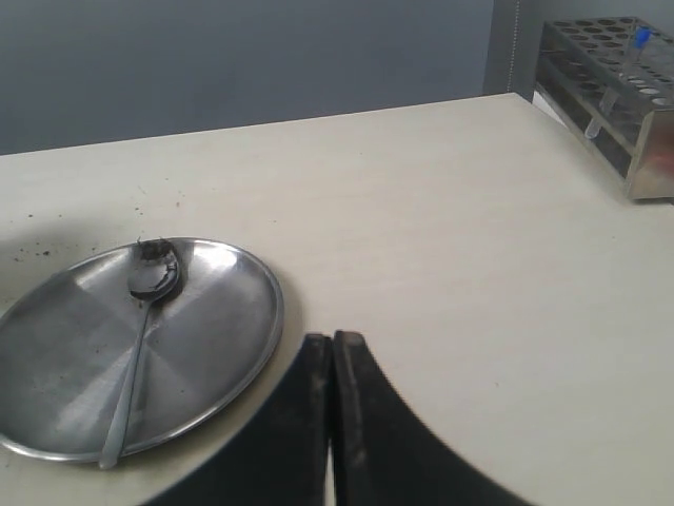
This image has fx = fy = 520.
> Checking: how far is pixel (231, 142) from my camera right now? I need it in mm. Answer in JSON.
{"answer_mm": 631}
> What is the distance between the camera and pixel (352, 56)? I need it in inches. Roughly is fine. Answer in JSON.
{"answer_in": 37}
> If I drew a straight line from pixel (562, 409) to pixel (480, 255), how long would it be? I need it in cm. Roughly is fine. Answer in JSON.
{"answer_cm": 15}
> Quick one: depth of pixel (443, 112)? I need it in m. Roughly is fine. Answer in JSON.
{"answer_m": 0.67}
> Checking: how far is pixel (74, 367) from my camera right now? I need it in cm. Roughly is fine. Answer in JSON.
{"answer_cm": 35}
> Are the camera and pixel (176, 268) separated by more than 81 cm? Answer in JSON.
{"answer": false}
